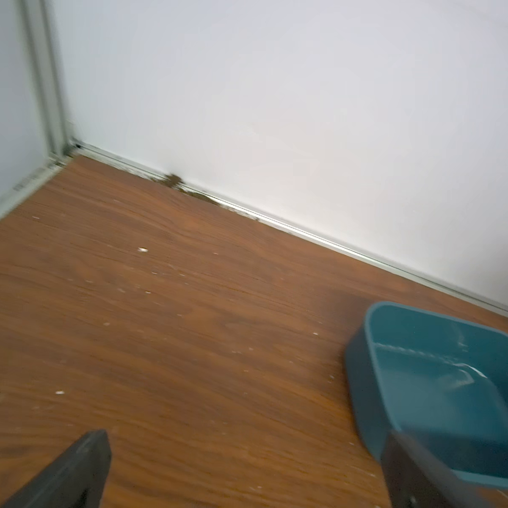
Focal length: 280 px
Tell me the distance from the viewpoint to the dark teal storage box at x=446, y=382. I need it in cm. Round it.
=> Around 36 centimeters
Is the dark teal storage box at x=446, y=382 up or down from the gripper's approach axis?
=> Down
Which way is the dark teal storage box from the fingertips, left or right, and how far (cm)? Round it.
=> Right 27 centimeters
